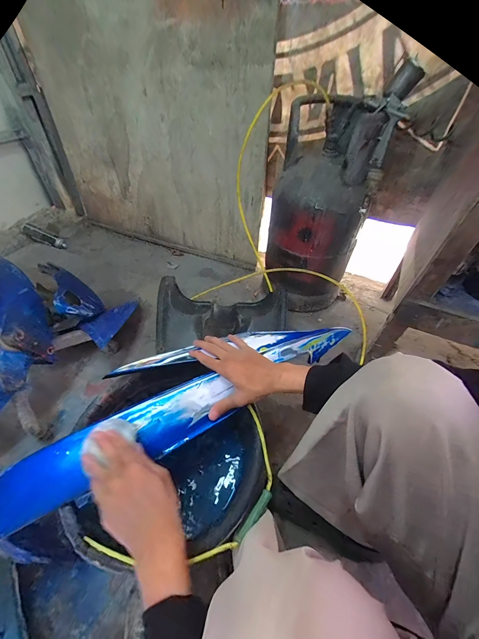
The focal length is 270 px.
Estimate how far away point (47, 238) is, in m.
1.282
